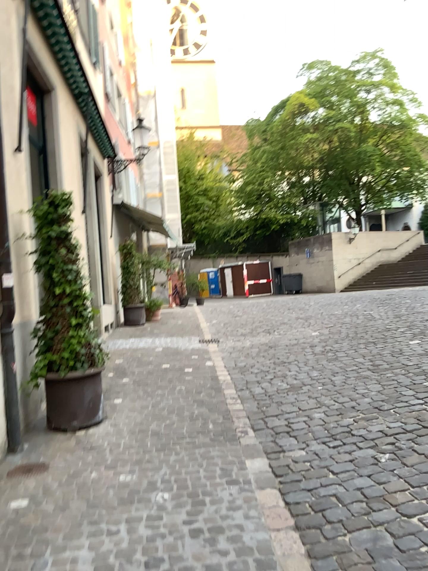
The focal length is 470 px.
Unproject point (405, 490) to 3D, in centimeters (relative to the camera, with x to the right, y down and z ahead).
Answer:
(111, 120, 275)

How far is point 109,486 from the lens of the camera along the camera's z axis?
3.08 meters

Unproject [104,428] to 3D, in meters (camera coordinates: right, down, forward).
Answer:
(-0.97, 1.27, 4.16)

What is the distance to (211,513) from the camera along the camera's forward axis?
270cm

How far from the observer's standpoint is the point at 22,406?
4.34 metres

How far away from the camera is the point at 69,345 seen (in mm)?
4246

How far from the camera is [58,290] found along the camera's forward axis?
14.2ft

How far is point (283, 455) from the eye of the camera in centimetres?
344

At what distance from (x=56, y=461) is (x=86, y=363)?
1.01 m

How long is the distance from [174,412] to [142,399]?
1.89ft

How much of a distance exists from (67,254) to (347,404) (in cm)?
296

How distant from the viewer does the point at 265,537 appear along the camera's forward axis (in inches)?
96.5

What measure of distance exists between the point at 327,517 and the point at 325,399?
6.84 feet

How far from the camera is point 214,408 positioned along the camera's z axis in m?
4.60

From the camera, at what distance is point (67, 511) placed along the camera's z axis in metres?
2.80

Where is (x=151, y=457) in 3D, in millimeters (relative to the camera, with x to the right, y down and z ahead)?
(-469, 1283, 3510)

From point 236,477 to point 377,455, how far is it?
38.8 inches
